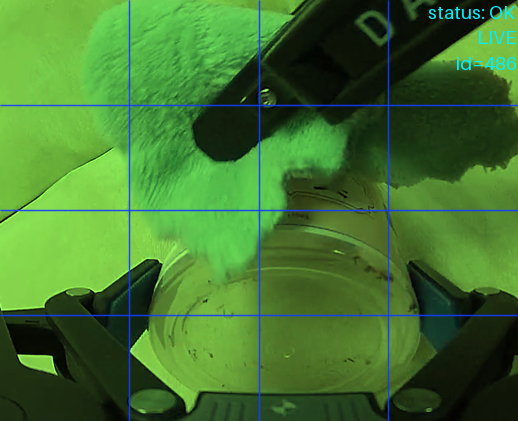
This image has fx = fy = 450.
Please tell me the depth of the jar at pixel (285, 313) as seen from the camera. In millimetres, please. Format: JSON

{"answer_mm": 118}

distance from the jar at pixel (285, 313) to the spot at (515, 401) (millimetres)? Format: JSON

{"answer_mm": 68}

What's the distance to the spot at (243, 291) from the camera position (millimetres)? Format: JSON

{"answer_mm": 116}

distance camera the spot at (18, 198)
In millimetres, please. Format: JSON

{"answer_mm": 417}

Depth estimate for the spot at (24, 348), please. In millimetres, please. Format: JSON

{"answer_mm": 93}

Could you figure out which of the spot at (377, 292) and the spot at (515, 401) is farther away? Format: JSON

{"answer": "spot at (377, 292)"}

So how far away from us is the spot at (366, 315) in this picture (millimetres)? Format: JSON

{"answer_mm": 117}

